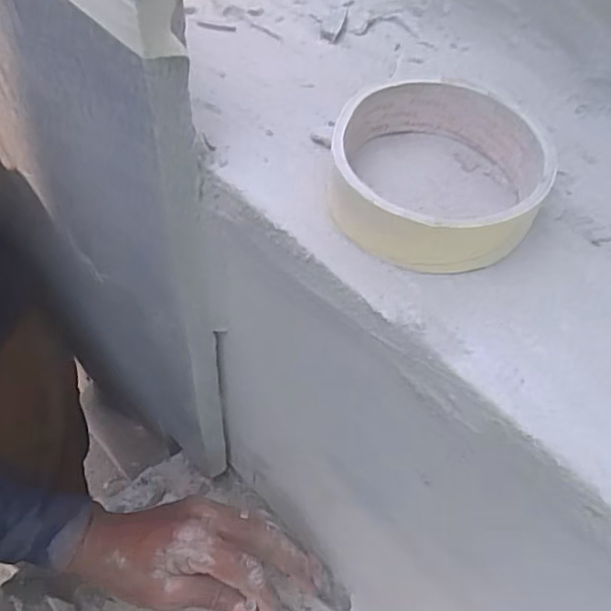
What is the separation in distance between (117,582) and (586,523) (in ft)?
0.978

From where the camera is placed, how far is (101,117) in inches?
10.09

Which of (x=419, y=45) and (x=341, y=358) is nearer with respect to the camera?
(x=341, y=358)

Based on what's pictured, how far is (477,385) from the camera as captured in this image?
198 millimetres

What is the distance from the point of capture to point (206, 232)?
0.274 m

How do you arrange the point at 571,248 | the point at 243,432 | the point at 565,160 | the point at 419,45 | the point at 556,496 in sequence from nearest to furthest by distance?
the point at 556,496 < the point at 571,248 < the point at 565,160 < the point at 419,45 < the point at 243,432

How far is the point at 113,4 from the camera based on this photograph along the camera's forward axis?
19.9 centimetres

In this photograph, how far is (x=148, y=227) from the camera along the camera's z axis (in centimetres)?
28.7

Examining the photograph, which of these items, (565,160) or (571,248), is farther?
(565,160)

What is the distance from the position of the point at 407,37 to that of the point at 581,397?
0.204m

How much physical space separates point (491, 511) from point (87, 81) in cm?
24.1

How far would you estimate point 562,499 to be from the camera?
19.1cm

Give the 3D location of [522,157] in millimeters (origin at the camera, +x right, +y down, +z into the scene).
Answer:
(86, -58, 248)

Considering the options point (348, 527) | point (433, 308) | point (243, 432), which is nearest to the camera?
point (433, 308)

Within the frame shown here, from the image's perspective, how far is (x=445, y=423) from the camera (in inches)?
8.62

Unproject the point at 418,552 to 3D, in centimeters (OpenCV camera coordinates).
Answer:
(6.1, 13.3, 30.8)

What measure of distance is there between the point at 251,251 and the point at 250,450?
23.4cm

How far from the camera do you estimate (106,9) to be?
0.675 feet

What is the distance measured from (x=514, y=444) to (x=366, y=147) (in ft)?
0.463

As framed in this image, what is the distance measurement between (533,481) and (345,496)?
0.540 ft

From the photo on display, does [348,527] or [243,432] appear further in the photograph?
[243,432]

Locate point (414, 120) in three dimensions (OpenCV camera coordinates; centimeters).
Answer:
(4.7, -7.9, 26.8)

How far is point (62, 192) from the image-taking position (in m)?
0.364
